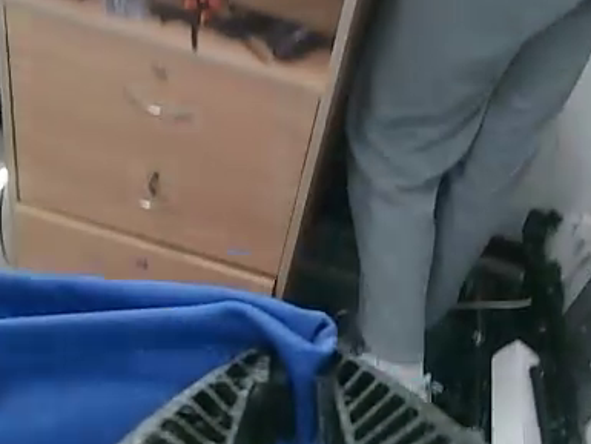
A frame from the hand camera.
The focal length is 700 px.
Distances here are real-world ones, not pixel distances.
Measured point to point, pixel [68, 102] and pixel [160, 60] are 18.0cm apart.
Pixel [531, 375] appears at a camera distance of 131.3cm.
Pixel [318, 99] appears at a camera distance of 103.4cm.
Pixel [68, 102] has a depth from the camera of 112.6cm.
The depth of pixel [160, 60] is 105.1cm.
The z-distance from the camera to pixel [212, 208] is 119.3cm.
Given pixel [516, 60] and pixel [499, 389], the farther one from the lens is pixel [499, 389].
